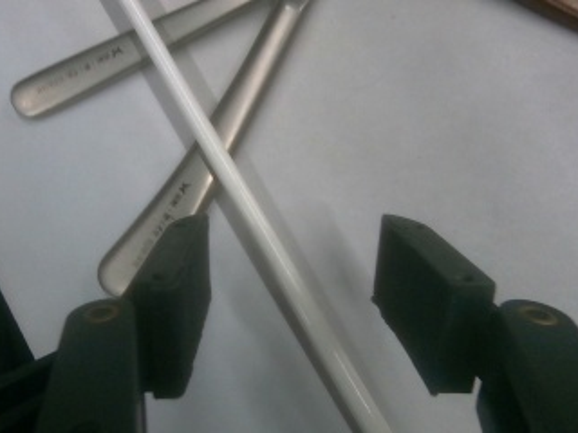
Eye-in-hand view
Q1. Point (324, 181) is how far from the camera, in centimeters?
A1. Roughly 12.7 cm

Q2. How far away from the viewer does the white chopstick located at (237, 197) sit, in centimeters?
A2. Roughly 12.3 cm

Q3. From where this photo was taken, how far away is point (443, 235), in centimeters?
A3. Roughly 13.0 cm

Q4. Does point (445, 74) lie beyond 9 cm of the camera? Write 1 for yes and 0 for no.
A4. 1

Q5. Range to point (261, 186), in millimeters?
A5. Roughly 125 mm

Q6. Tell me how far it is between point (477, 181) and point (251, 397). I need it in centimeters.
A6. Roughly 9.9 cm

